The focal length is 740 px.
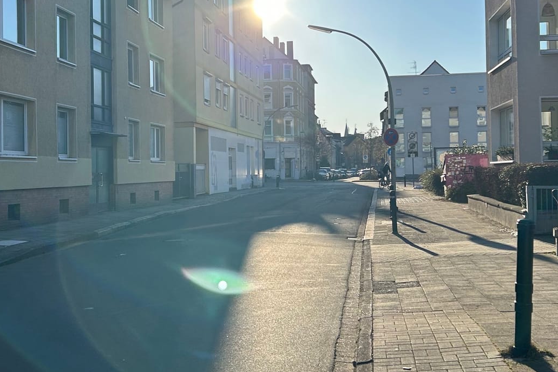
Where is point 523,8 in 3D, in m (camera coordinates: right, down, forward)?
(6.47, -4.71, 19.58)

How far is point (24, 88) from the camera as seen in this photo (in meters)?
18.6

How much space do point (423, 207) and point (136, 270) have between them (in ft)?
53.3

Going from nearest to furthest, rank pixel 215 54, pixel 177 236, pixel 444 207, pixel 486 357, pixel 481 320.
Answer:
pixel 486 357 < pixel 481 320 < pixel 177 236 < pixel 444 207 < pixel 215 54

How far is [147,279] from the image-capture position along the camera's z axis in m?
10.5

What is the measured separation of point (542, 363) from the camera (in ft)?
19.0

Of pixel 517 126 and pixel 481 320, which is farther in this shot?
pixel 517 126

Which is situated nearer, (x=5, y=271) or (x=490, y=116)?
(x=5, y=271)

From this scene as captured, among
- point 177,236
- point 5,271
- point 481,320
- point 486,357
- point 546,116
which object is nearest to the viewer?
point 486,357

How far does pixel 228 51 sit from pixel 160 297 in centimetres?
3745

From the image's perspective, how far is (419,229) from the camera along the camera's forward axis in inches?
691

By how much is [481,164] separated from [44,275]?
2107 cm

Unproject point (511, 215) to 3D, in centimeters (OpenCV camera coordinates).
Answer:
(484, 59, 1572)

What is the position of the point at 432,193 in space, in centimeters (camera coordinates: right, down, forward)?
(736, 31, 3597)

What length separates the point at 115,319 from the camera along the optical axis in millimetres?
7830

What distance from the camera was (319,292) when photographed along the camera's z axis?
385 inches

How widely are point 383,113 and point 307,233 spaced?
17.2 ft

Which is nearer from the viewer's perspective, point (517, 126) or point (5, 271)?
point (5, 271)

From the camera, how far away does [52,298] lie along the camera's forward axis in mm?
9055

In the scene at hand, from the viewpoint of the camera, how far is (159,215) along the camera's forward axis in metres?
22.6

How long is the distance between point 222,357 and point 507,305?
343 cm

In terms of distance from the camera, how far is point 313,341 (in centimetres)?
703

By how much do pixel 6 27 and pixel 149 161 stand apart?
11686 mm
